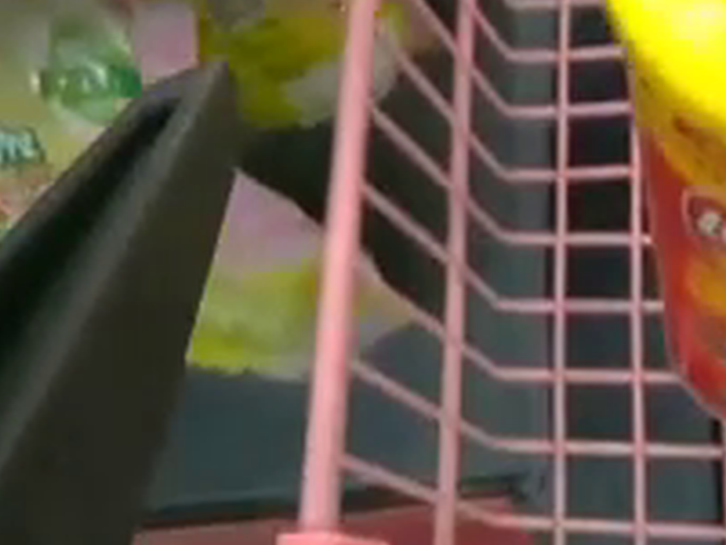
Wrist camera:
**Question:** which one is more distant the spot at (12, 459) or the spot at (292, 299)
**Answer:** the spot at (292, 299)

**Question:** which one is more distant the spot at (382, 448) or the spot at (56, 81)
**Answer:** the spot at (382, 448)

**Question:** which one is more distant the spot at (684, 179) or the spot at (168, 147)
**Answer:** the spot at (684, 179)

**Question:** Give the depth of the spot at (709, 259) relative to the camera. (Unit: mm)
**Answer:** approximately 200 millimeters

